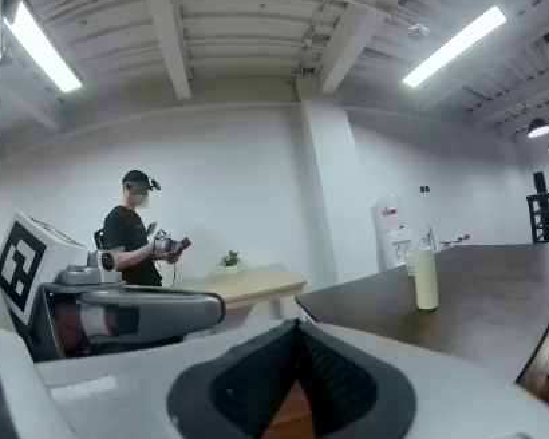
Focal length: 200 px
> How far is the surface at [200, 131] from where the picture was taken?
Somewhere near 2.09 m.
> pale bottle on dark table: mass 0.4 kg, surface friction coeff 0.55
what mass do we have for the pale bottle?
The pale bottle's mass is listed as 0.4 kg.
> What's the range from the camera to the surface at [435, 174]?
It's about 2.63 m away.
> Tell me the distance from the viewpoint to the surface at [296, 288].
That's 1.10 m.
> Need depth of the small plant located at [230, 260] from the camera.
Roughly 1.81 m from the viewpoint.
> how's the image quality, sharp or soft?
It's a bit soft and low-res, with visible wide-angle distortion.
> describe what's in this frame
A wide-angle view of a white-walled room with a gripper in the foreground, a pale bottle on a dark table, a person in a black cap and T-shirt holding a device, and a small potted plant on a wooden table.
